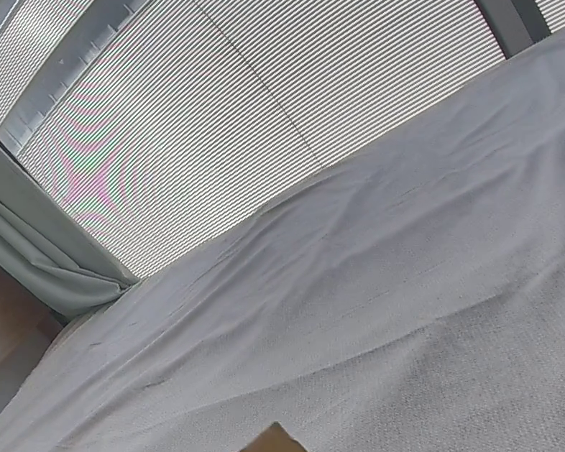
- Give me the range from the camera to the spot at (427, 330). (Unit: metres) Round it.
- Looks like 0.30 m.
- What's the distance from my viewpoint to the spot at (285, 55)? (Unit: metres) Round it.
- Roughly 1.00 m from the viewpoint.
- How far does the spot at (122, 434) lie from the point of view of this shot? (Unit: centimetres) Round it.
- Around 36 cm.
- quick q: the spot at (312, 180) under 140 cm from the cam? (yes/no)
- yes
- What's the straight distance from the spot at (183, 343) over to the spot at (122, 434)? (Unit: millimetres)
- Best guess: 167 mm.
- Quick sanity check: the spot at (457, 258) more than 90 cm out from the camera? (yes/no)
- no
